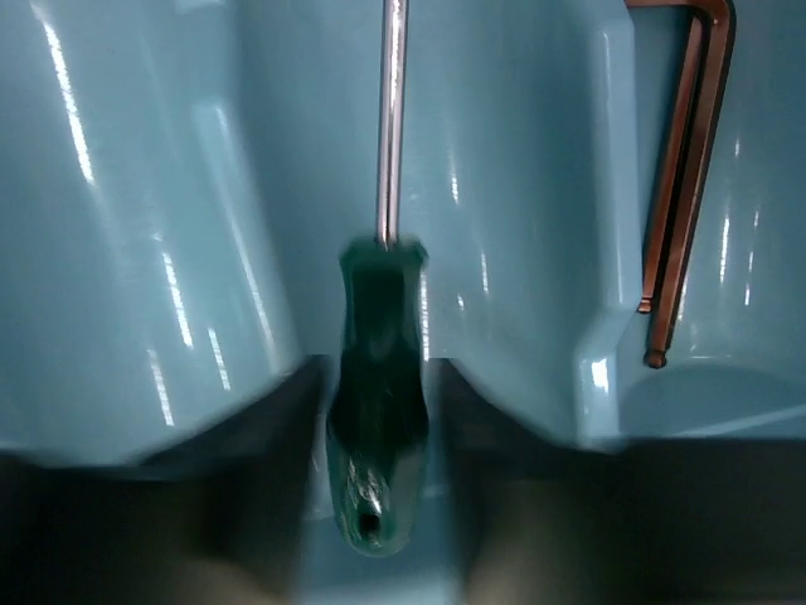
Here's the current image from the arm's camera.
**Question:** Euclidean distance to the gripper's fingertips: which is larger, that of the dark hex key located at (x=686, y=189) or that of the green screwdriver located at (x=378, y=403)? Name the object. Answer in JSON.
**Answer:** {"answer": "dark hex key"}

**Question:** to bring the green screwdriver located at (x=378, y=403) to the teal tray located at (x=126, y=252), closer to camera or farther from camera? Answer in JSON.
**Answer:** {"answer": "farther"}

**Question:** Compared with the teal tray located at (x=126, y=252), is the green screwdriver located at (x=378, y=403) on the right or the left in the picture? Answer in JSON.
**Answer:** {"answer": "right"}

